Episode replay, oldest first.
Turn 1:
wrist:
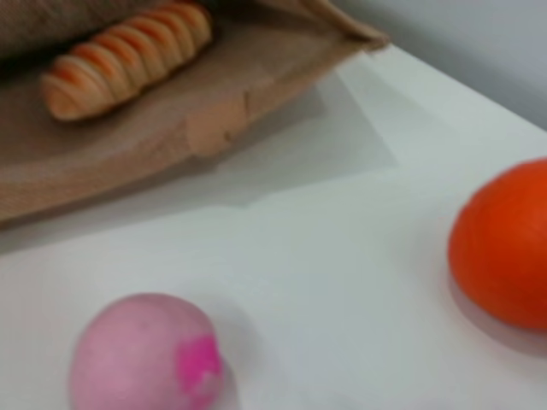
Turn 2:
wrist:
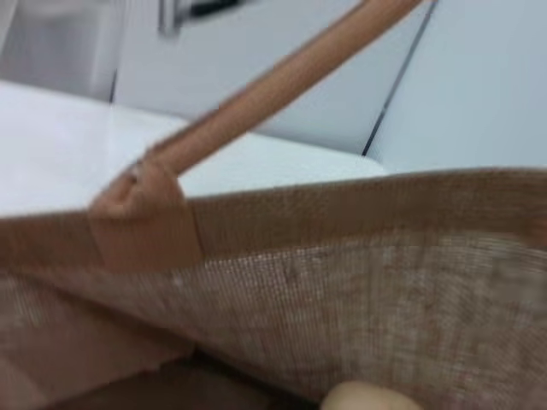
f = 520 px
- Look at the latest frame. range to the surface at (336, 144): 0.852 meters
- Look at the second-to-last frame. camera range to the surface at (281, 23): 0.336 meters
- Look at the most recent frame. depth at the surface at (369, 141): 0.860 meters
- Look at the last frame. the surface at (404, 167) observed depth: 0.775 meters
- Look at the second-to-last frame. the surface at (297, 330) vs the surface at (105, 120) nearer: The surface at (297, 330)
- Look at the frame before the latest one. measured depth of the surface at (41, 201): 0.284 meters
